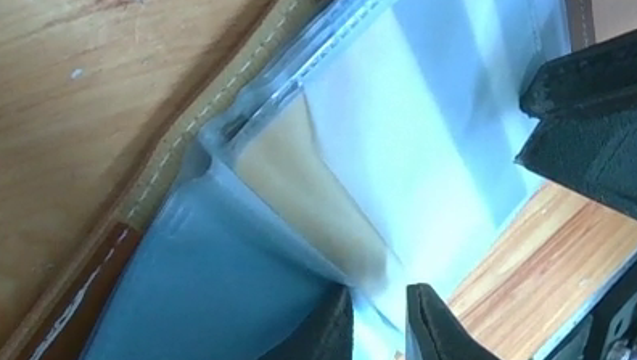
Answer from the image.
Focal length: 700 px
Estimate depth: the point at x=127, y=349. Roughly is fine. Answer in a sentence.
It's 11 centimetres away.
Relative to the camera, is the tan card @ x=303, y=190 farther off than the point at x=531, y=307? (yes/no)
No
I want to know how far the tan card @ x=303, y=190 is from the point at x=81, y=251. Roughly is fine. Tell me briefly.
~4 centimetres
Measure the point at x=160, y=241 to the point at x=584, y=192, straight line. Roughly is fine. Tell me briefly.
About 8 centimetres.
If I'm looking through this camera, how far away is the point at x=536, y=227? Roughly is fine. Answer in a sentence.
Its depth is about 22 centimetres.
